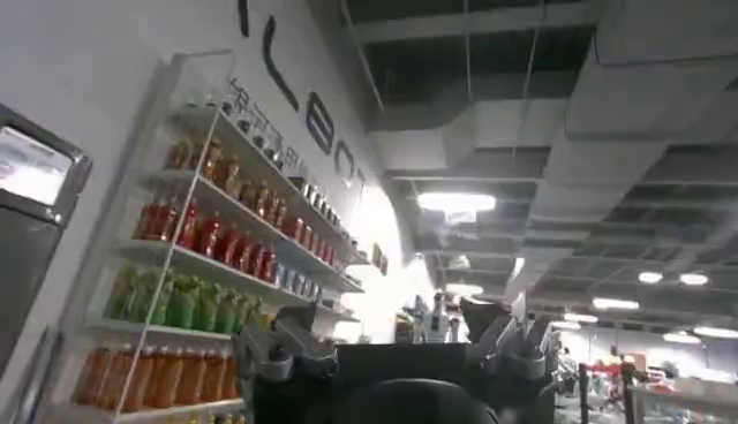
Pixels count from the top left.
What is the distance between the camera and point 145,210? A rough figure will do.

5 ft.

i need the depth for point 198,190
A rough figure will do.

6 ft.

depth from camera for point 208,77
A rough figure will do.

7 ft.

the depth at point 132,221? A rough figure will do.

5 ft.

